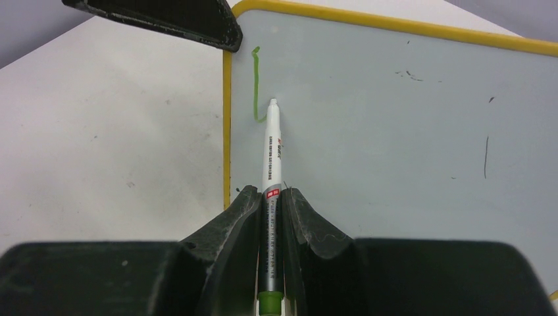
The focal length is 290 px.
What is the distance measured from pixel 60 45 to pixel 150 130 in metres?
0.225

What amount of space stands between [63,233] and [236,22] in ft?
0.954

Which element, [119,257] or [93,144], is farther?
[93,144]

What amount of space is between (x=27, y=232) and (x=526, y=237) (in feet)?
1.527

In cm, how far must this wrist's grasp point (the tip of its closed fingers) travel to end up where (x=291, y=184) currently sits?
8.0

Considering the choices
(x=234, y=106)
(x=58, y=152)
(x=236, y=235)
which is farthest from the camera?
(x=58, y=152)

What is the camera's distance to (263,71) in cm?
18.2

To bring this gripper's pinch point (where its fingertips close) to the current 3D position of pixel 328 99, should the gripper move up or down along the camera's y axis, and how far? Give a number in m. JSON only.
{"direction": "up", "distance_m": 0.056}

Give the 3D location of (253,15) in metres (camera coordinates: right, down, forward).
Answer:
(-0.013, -0.082, 0.163)

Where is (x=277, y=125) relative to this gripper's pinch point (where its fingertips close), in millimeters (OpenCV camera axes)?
(3, -37, 18)

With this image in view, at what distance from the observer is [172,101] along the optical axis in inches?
15.06

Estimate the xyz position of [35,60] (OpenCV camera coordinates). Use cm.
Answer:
(-35.1, -14.2, 41.1)

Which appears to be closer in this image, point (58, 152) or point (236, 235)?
point (236, 235)

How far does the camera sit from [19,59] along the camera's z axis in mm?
410

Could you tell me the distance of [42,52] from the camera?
0.418 metres

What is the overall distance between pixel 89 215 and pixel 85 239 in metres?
0.026

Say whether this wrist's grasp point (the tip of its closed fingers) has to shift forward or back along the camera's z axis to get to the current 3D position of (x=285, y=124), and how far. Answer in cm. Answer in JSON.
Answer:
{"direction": "forward", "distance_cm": 5.1}

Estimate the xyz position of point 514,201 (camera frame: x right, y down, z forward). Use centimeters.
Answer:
(17.0, 3.2, 20.1)

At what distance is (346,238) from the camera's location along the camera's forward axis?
0.263ft

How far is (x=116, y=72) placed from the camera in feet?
1.324

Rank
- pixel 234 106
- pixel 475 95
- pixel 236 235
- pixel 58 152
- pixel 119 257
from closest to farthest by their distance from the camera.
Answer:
pixel 119 257 → pixel 236 235 → pixel 475 95 → pixel 234 106 → pixel 58 152

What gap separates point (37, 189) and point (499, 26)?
0.707 meters

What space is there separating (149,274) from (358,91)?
17.0 cm

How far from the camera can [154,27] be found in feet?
0.482

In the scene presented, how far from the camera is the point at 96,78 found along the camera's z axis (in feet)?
1.304

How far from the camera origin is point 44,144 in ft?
1.142

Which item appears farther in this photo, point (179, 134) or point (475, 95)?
point (179, 134)
